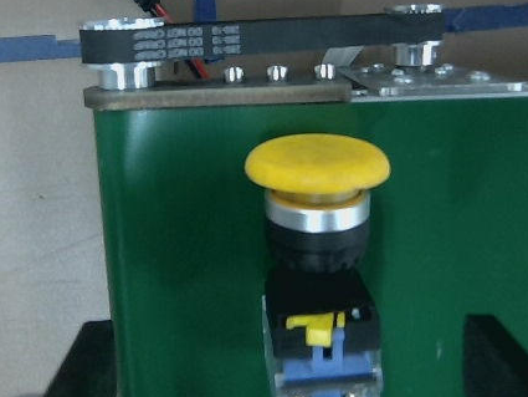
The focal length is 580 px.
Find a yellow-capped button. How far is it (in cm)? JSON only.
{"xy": [295, 164], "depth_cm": 16.3}
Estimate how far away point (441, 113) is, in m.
0.18
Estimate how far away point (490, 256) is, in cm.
18.8
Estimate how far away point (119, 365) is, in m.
0.19
